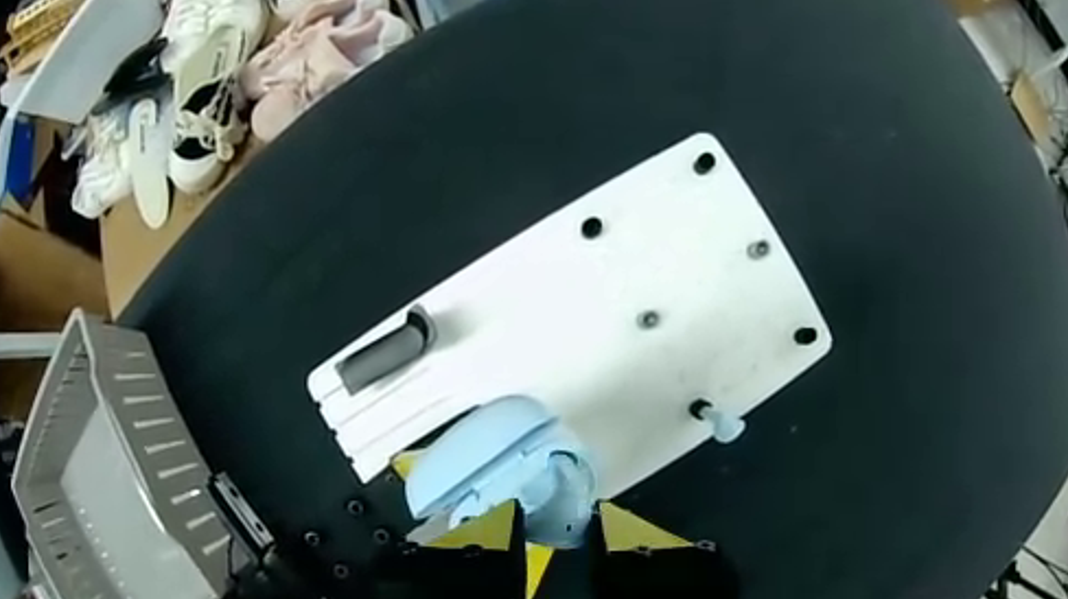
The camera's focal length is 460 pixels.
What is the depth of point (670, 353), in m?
0.258
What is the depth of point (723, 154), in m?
0.258
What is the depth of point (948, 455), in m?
0.264
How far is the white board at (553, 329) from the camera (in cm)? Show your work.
Actual span ≈ 15.8 cm
Edges: (503, 246), (644, 478)
Apparent span = √((644 − 503)² + (478 − 246)²) = 271 px
Distance = focal length × actual span / apparent span = 460 × 15.8 / 271 = 26.8 cm
